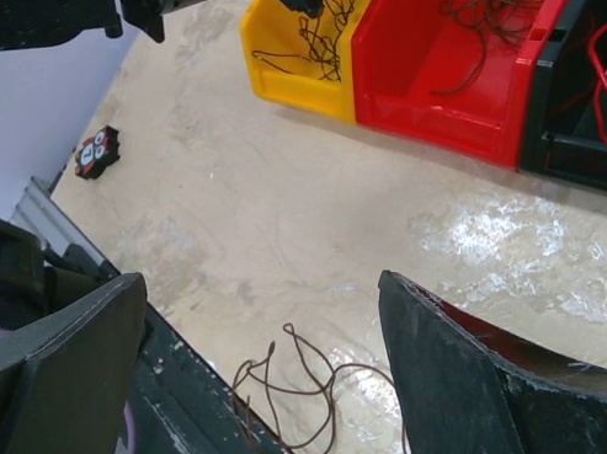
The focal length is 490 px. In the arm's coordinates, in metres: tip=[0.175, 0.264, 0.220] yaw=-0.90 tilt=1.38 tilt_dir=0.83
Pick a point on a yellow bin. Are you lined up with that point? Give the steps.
Yellow bin: at (298, 57)
Going straight down, the gripper lands at: (465, 369)
Offset right in the picture ~ -0.086 m
Offset up in the picture ~ 0.273 m
Picture right, in the arm's axes = (cos(yaw), sin(yaw)) = (cos(-0.90), sin(-0.90)) = (0.622, -0.783)
Picture up, in the arm's axes = (-sin(yaw), cos(yaw)) = (0.783, 0.622)
Move = offset right * picture right + offset up * picture up = -0.086 * (0.622, -0.783) + 0.273 * (0.783, 0.622) = (0.160, 0.237) m
Goal = tip + move = (0.175, 0.264) + (0.160, 0.237) = (0.335, 0.501) m
Distance to move = sqrt(0.160**2 + 0.237**2) = 0.286 m
Lined up (within 0.02 m)? 0.286 >= 0.02, so no
